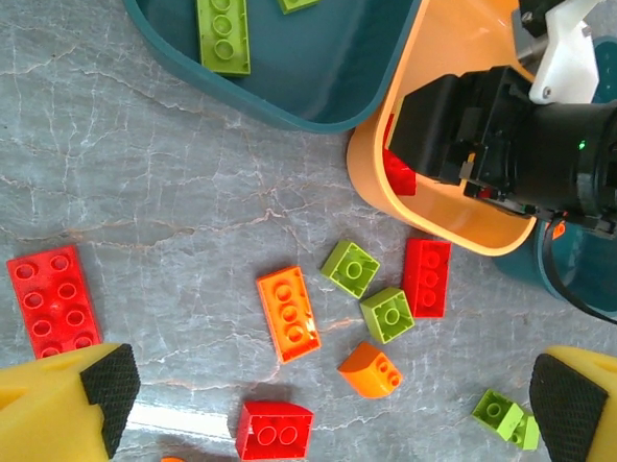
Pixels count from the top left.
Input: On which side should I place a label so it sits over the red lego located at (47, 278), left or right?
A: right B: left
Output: B
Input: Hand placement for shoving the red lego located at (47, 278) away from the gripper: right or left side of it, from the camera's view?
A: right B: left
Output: A
